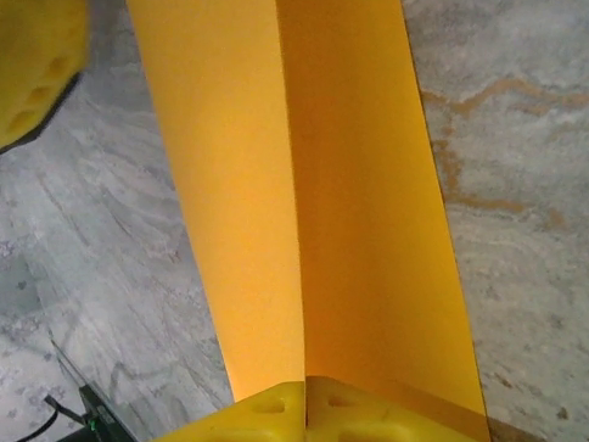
sensor-to-paper at [299, 150] distance (cm): 9.2
point [295, 203] distance to camera (cm): 10.2
range to point [163, 167] (cm): 16.6
point-to-point distance point [118, 333]–the paper at [299, 150] (cm): 26.3
point [394, 363] distance to camera (cm): 8.9
d(point [394, 214], point [163, 167]) (cm): 10.7
range point [138, 424] to point [295, 203] (cm): 32.5
